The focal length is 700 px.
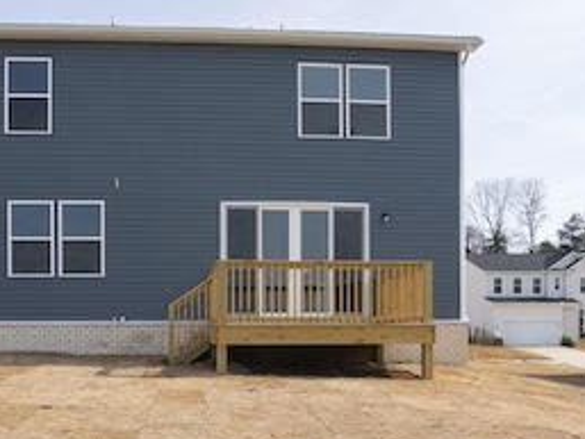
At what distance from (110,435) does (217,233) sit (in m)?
7.69

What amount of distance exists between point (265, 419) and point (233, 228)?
6.91m

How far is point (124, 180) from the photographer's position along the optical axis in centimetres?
1309

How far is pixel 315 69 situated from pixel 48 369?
7577 mm

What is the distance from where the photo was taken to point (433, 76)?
14.2 meters

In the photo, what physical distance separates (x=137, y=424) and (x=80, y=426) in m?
0.51

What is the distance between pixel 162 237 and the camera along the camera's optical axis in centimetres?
1306

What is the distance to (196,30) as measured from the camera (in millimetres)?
13200

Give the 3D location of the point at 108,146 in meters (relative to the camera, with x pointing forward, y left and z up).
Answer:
(13.15, 3.54, 1.38)

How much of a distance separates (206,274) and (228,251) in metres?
0.61

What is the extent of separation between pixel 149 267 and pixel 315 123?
425 cm

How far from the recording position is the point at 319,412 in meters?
7.21

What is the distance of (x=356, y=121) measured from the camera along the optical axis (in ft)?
45.6

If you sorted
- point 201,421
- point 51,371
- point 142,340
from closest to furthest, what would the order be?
point 201,421 < point 51,371 < point 142,340

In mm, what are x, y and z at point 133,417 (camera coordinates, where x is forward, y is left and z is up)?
(6493, 1541, -1901)

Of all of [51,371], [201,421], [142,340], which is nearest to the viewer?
[201,421]

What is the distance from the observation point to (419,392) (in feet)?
30.4

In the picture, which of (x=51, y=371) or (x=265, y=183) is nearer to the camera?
(x=51, y=371)

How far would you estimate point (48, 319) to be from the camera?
1256 cm

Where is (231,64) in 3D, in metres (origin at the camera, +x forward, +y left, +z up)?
(13.63, 1.23, 2.97)

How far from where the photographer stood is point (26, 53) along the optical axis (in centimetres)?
1310

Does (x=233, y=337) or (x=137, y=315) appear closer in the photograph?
(x=233, y=337)
